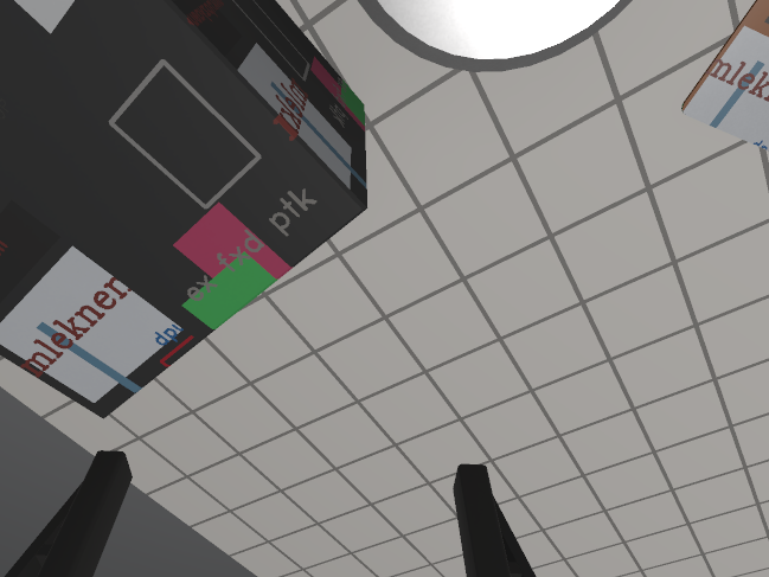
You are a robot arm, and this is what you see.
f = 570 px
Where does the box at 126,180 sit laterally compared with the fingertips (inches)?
Left: 1.4 inches
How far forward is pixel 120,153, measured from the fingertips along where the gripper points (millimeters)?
~26 millimeters
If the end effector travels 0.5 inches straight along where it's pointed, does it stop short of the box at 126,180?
Yes
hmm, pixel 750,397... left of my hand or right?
Right
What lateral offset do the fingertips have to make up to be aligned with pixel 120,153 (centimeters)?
Left: 3.4 centimeters
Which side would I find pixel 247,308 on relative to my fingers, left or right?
Left
